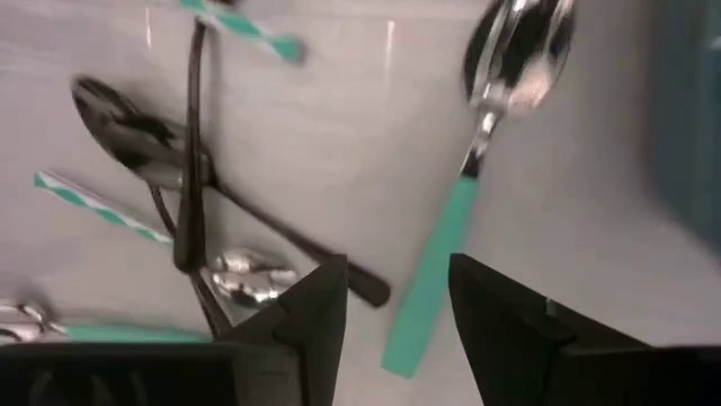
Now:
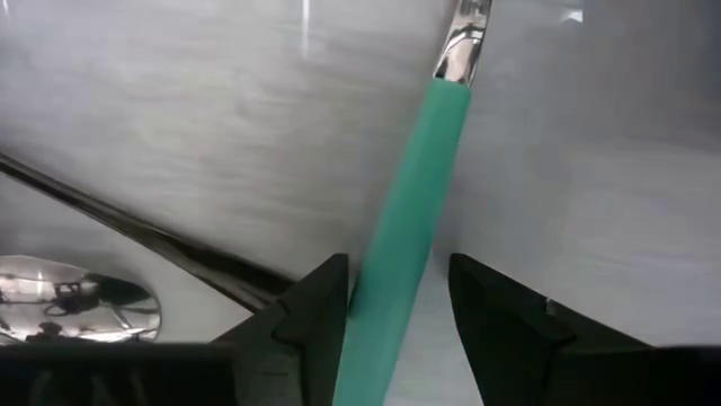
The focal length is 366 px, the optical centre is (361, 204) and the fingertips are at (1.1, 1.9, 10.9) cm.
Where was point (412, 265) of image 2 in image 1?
[439, 271]
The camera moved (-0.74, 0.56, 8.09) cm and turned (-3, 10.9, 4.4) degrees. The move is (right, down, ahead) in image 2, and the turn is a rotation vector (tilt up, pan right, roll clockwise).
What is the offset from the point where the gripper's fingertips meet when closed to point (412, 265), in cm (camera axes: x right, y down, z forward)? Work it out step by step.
Match in image 1: (439, 271)
Lens distortion: small
With the camera's turn undone = (439, 271) rotated by (3, -10.9, -4.4) degrees = (372, 247)
Shift in x = 372 − 412 = -40 px
Pixels from centre = 372 − 361 = 11 px
Depth = (focal length × move right − pixels from centre × move ahead) ÷ shift = (366 × (-0.74) − 11 × 8.09) ÷ (-40) = (-270.84 − 88.99) ÷ (-40) = -359.83 ÷ (-40) = 9.0 cm
Right of the camera = (x − centre x) × depth ÷ focal length = (412 − 361) × 9.0 ÷ 366 = 1.3 cm
Down from the camera = (y − centre y) × depth ÷ focal length = (265 − 204) × 9.0 ÷ 366 = 1.5 cm
Offset = (right, down, depth) − fingertips = (1.3, 1.5, 9.0) − (1.1, 1.9, 10.9) = (0.2, -0.4, -1.9) cm
Would the fingertips close on that exact spot? yes
